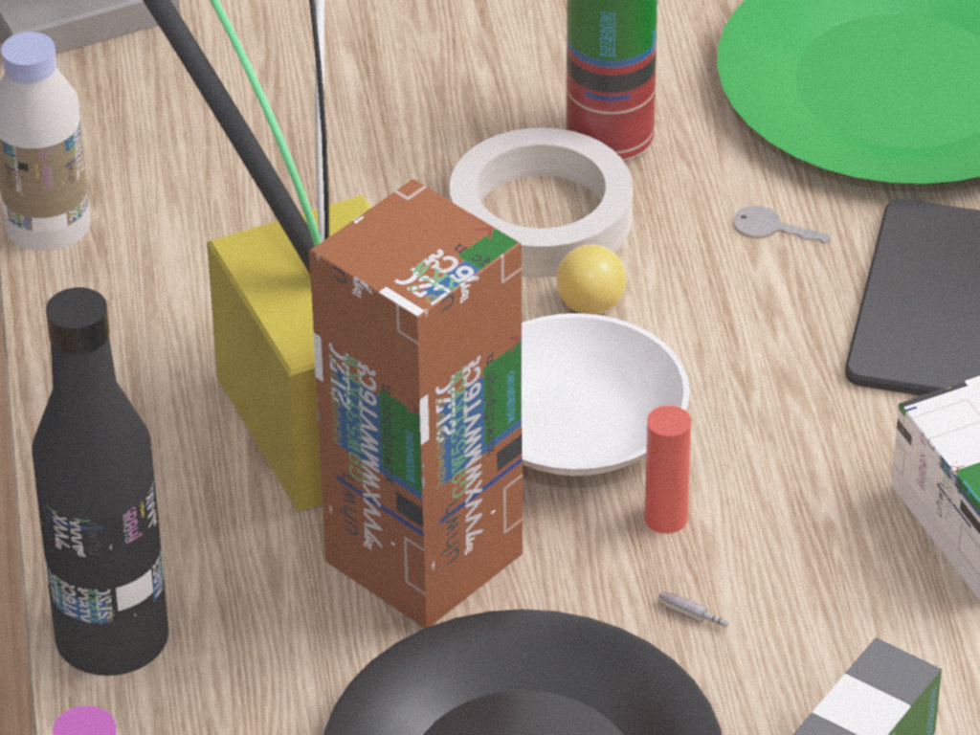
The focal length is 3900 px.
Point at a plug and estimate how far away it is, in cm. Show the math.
Pixel: (689, 608)
Edges: (659, 595), (727, 624)
Size in the image = sqrt((727 - 659)**2 + (624 - 595)**2) = 74 px
Real size ~ 4.0 cm
Depth = focal length * real size / size in the image = 3900 * 4.0 / 74 = 210.8 cm
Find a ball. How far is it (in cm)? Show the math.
Pixel: (590, 279)
Edges: (556, 279), (625, 279)
Size in the image = 625 - 556 = 69 px
Real size ~ 3.9 cm
Depth = focal length * real size / size in the image = 3900 * 3.9 / 69 = 220.4 cm
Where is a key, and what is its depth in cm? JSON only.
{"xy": [769, 224], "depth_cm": 228.3}
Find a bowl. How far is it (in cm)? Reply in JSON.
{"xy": [592, 391], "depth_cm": 217.8}
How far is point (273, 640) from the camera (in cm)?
204.7
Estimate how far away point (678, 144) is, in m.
2.342
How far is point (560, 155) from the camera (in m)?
2.309
